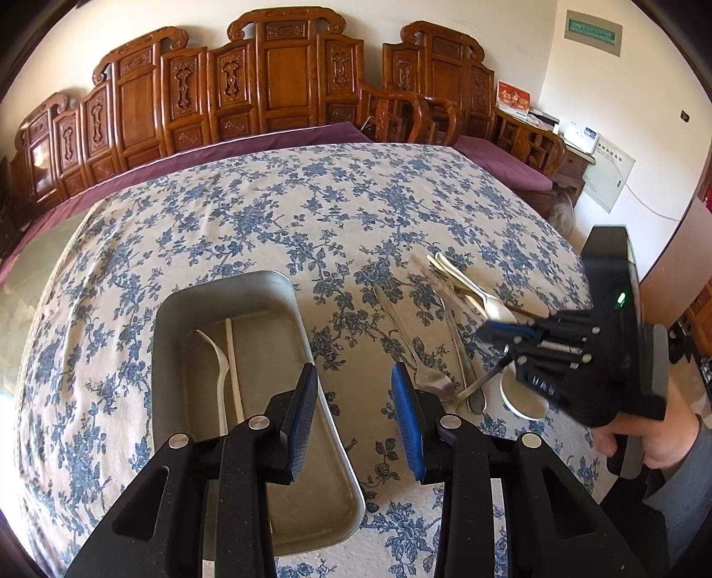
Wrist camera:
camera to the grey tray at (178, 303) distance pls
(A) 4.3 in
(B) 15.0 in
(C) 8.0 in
(C)
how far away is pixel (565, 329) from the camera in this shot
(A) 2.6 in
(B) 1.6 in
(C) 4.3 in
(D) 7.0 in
(D)
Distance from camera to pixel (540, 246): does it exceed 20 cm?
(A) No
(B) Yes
(B)
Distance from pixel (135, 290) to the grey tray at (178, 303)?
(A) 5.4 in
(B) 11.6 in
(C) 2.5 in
(A)
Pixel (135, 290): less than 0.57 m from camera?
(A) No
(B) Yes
(B)
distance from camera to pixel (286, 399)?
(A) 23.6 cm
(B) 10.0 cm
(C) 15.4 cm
(B)
